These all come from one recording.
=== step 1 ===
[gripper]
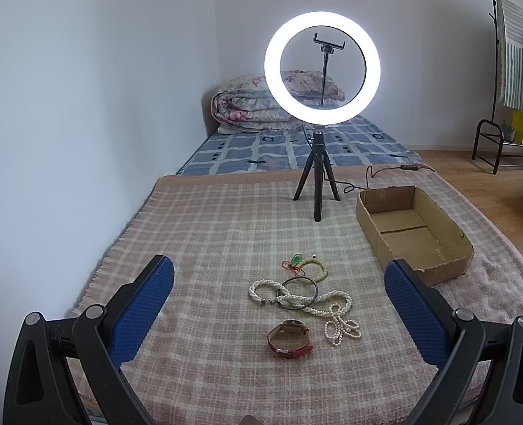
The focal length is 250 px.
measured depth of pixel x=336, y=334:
0.333 meters
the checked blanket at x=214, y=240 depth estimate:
0.552 meters
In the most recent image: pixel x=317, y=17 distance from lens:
0.391 meters
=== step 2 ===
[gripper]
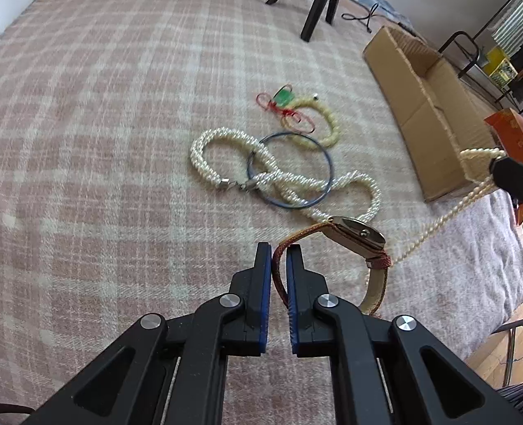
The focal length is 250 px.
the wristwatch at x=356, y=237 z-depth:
0.116 meters
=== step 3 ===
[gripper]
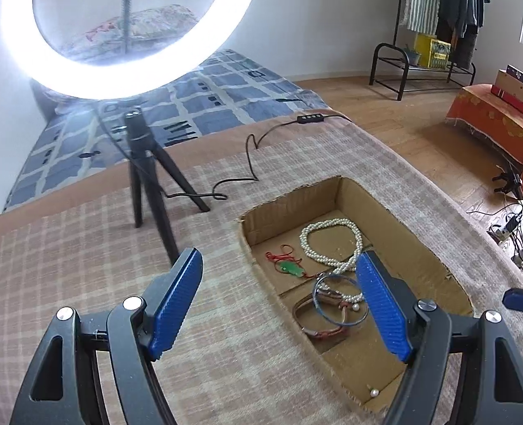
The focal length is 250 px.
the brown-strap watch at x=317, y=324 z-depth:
0.260 meters
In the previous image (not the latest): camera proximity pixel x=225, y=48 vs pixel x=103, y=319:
Pixel x=103, y=319
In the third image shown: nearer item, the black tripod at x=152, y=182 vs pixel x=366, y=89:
The black tripod at x=152, y=182
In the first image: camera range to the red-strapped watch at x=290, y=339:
0.340 meters
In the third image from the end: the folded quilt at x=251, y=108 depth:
1.303 meters
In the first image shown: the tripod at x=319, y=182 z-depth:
0.582 meters
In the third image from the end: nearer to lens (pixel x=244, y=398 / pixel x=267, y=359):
Pixel x=244, y=398
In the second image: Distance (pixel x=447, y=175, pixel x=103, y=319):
0.323 meters
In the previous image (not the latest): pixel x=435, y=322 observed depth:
0.199 meters
